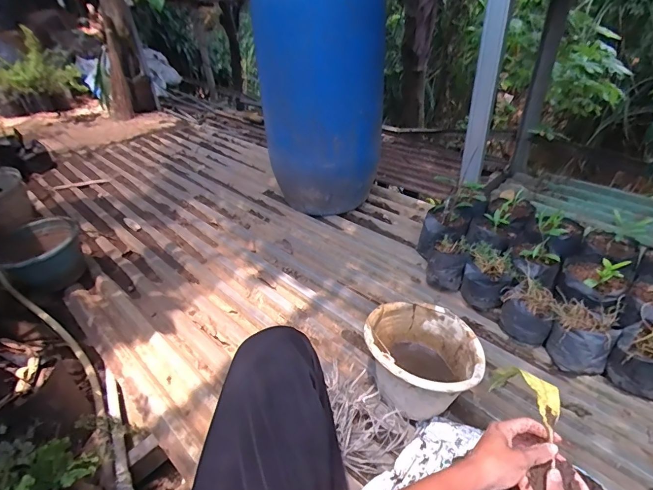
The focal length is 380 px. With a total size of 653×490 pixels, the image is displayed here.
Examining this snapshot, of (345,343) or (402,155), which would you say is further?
(402,155)

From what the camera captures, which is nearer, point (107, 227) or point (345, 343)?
point (345, 343)

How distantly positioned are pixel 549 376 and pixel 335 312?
559 millimetres

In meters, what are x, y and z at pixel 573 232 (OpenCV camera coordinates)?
(0.727, -0.037, 1.101)

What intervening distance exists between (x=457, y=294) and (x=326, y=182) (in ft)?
2.042

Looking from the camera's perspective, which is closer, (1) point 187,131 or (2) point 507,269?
(2) point 507,269

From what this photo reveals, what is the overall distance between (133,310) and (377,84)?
1.098 meters

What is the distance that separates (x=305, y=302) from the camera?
1.156 m

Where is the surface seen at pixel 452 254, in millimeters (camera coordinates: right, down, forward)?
(378, 29, 1133)

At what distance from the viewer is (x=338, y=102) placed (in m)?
1.330

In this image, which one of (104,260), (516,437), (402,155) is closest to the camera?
(516,437)

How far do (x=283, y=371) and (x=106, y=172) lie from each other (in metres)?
1.696

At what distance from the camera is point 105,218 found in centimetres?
156.3

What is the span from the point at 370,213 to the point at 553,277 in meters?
0.732

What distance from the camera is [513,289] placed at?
3.287 feet

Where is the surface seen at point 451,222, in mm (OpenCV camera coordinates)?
(417, -77, 1260)

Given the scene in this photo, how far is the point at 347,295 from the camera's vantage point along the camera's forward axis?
46.09 inches

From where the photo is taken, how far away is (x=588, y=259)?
1.032m

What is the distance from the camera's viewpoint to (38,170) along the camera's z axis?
1.798 meters

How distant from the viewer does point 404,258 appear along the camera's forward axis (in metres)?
1.325

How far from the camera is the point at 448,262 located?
110.2cm

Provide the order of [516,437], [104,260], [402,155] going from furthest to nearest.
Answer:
[402,155] > [104,260] > [516,437]

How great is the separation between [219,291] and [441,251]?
2.281ft
